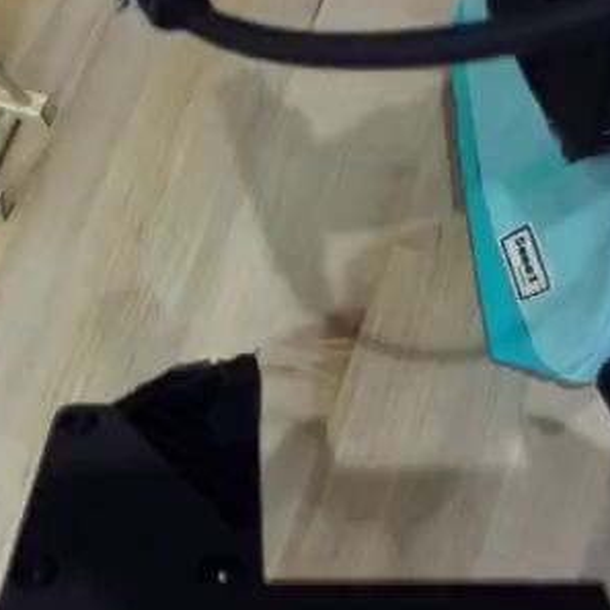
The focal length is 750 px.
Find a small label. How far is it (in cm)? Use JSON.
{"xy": [522, 253], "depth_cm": 35.1}
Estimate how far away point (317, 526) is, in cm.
38.5
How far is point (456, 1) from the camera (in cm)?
44.2
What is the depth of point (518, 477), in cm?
37.0
